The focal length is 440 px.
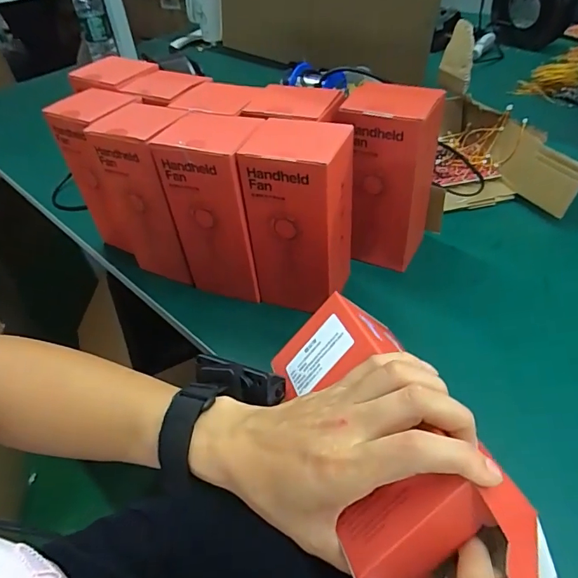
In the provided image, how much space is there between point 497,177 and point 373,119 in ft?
0.95

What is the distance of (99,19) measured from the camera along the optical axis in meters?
1.04

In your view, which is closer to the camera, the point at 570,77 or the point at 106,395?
the point at 106,395

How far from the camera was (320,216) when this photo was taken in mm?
393

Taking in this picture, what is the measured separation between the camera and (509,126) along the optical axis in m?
0.62

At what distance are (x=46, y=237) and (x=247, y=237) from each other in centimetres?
118.2

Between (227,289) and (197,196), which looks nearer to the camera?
(197,196)

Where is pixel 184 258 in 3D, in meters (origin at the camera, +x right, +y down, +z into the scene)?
(-0.119, -0.035, 0.503)

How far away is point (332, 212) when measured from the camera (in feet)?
1.30

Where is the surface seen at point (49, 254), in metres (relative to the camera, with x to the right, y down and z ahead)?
(-0.753, -0.109, 1.397)

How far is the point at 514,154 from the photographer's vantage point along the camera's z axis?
2.002ft

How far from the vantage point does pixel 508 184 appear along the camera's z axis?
608 mm

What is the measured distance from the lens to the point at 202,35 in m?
1.18

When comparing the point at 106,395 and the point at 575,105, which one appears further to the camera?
the point at 575,105

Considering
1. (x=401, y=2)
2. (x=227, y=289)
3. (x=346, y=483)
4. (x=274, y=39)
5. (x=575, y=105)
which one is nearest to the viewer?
(x=346, y=483)

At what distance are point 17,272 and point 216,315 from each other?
1153 millimetres

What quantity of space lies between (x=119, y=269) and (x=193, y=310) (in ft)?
0.40

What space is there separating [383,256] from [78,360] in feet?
1.11

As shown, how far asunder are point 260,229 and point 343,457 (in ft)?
0.84

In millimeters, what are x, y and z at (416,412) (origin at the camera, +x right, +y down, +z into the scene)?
(66, 64, 229)

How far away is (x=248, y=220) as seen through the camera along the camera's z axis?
1.403 ft

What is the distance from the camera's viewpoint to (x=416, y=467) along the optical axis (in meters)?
0.21

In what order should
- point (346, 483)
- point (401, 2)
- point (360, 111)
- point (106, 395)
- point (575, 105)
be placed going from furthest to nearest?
point (401, 2) > point (575, 105) > point (360, 111) > point (106, 395) > point (346, 483)
